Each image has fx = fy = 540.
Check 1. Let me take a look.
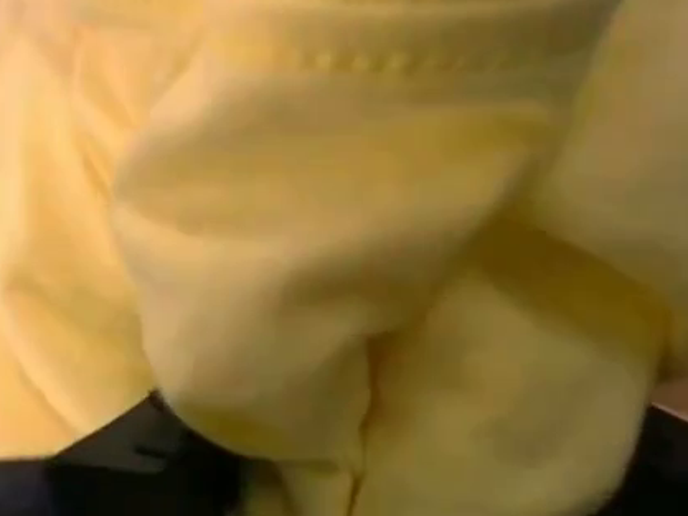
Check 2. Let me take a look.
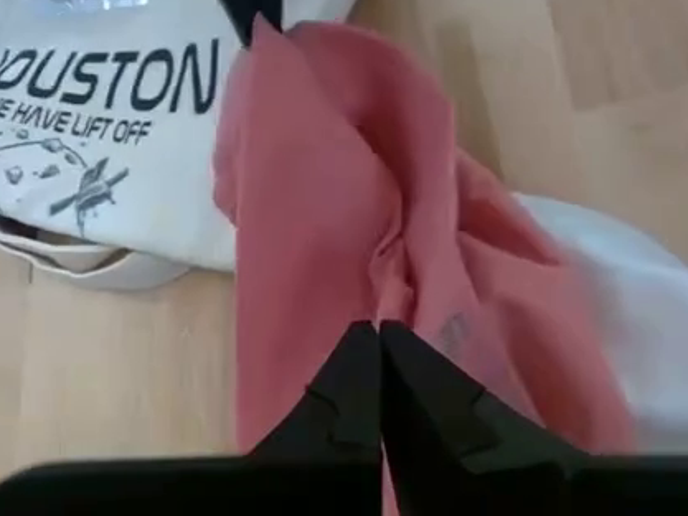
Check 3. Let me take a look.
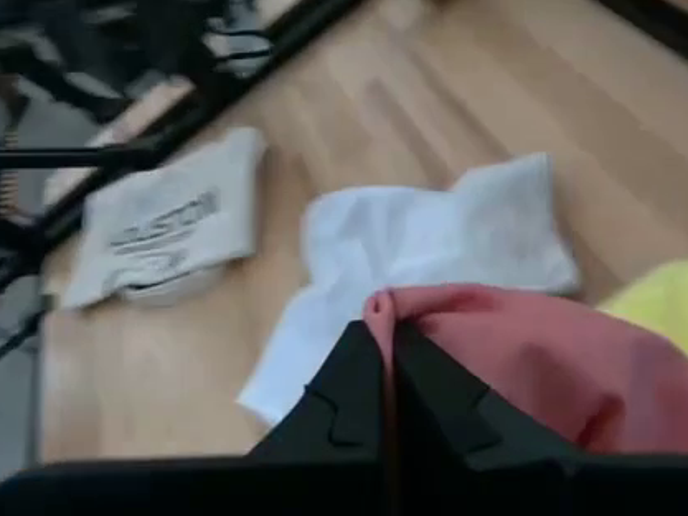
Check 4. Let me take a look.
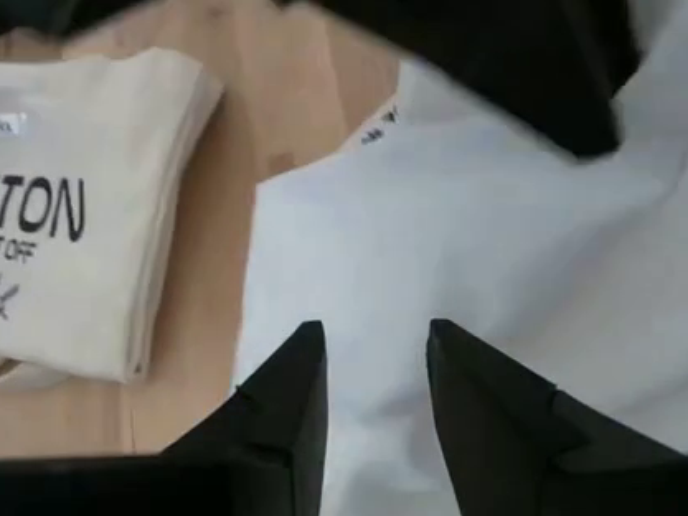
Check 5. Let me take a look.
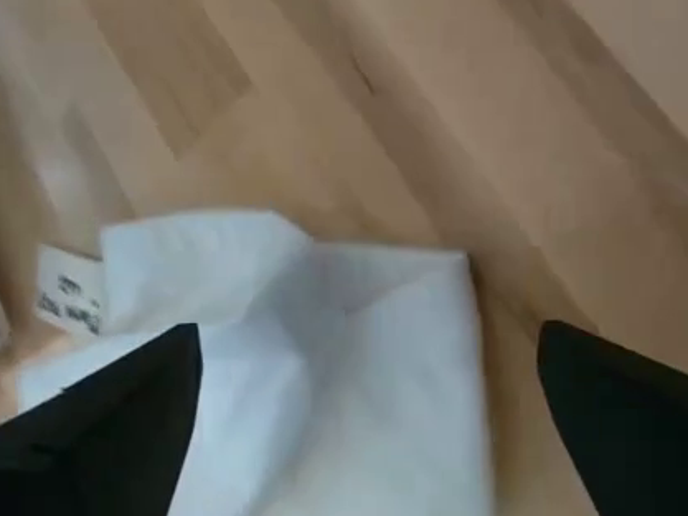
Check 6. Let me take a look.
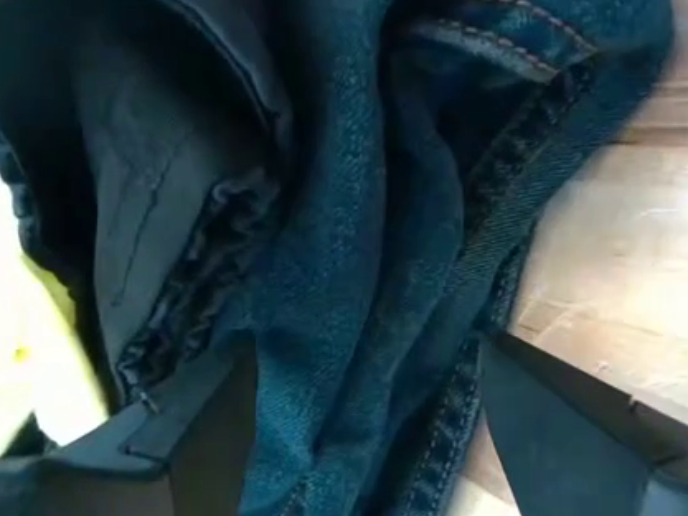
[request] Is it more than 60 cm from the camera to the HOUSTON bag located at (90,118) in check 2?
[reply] No
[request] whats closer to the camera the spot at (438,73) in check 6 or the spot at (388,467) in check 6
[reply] The closer one is the spot at (438,73) in check 6.
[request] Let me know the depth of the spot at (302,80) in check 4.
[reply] Close to 27.3 cm.
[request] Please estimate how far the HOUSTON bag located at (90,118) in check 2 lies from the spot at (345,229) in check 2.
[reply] Around 16.5 cm.
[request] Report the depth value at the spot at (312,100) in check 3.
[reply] Looks like 62.1 cm.
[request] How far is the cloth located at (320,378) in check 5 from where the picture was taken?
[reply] 16.8 cm.
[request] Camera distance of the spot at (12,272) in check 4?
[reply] Around 27.5 cm.
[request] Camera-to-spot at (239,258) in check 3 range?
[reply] Its depth is about 55.6 cm.
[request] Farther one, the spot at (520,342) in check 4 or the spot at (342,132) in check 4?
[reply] Probably the spot at (342,132) in check 4.
